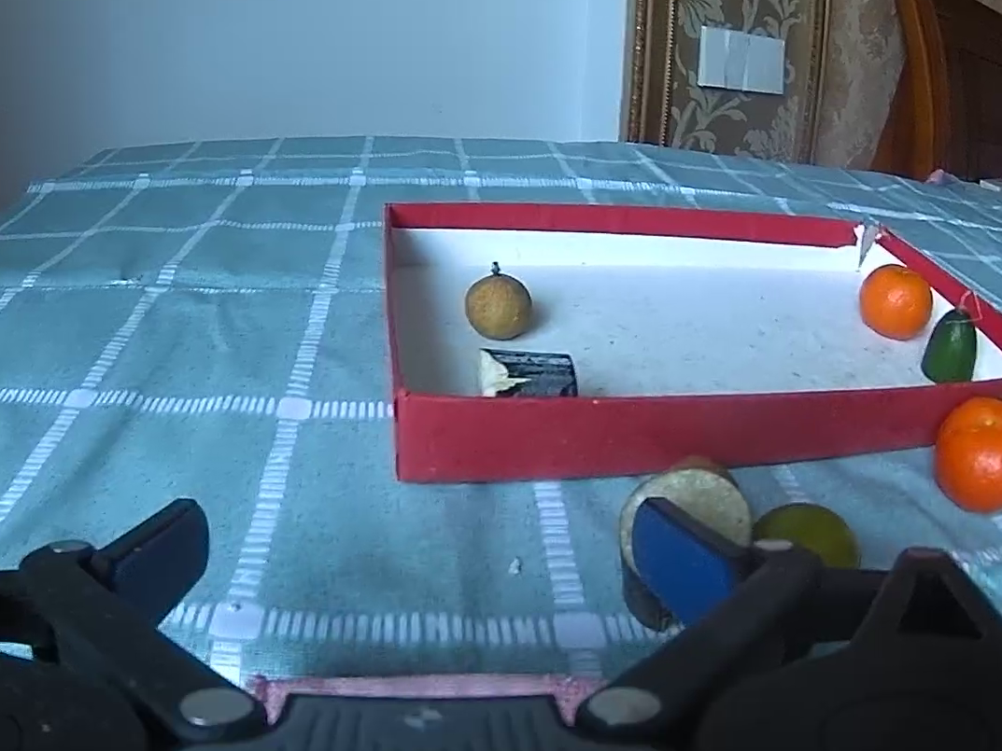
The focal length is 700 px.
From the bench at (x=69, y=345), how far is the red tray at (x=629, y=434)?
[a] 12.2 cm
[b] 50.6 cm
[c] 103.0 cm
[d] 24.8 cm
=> [d] 24.8 cm
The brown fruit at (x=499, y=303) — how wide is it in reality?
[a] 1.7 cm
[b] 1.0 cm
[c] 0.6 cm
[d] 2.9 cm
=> [d] 2.9 cm
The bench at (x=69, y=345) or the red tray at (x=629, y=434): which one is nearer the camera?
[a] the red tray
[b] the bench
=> [a] the red tray
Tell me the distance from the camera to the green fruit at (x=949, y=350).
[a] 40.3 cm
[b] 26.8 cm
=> [b] 26.8 cm
